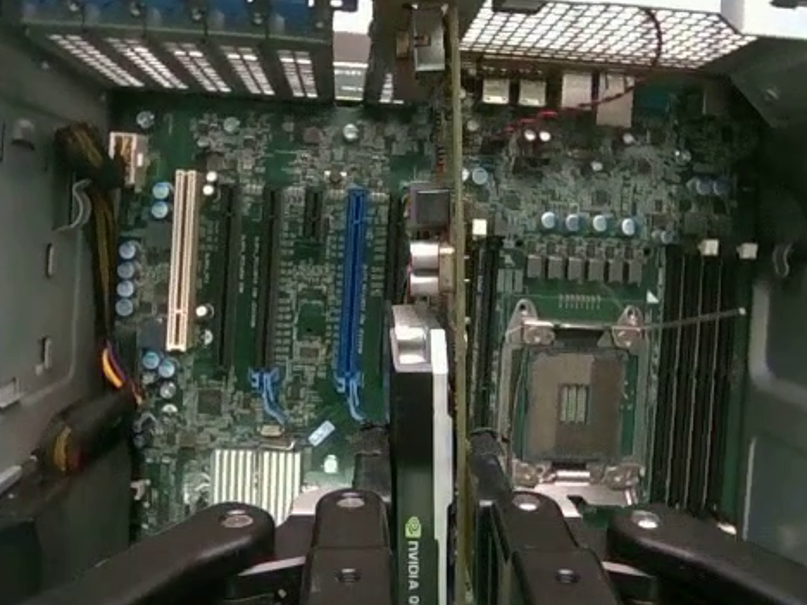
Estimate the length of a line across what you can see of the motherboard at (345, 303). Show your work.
Actual span ≈ 31.0 cm
Edge pixels: (118, 315), (736, 285)
Apparent span = √((736 − 118)² + (315 − 285)²) = 619 px
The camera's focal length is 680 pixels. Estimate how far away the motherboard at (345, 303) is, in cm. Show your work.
Depth = focal length × actual span / apparent span = 680 × 31.0 / 619 = 34.1 cm
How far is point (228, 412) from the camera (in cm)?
33.4
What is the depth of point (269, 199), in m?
0.33
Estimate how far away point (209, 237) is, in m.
0.33
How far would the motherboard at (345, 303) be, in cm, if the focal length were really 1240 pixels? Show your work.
Depth = focal length × actual span / apparent span = 1240 × 31.0 / 619 = 62.1 cm
